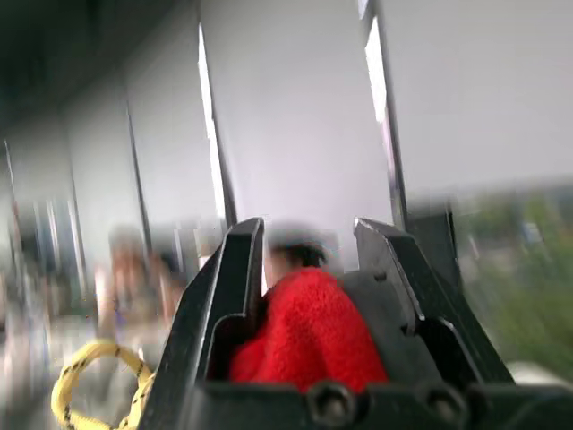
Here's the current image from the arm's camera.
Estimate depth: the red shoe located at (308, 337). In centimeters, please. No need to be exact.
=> Roughly 7 cm.
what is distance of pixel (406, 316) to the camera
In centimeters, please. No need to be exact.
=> Roughly 7 cm.
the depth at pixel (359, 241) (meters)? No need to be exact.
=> Roughly 0.11 m.
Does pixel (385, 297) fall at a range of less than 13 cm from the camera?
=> Yes.
